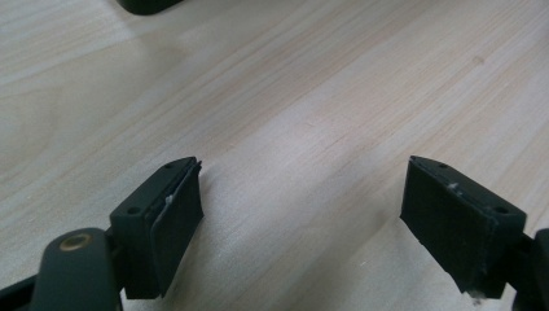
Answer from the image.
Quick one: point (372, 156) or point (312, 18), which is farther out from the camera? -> Farther: point (312, 18)
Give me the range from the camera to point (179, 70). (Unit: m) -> Somewhere near 0.124 m.
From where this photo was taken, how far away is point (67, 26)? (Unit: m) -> About 0.125 m from the camera.
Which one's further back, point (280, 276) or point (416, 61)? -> I'd go with point (416, 61).
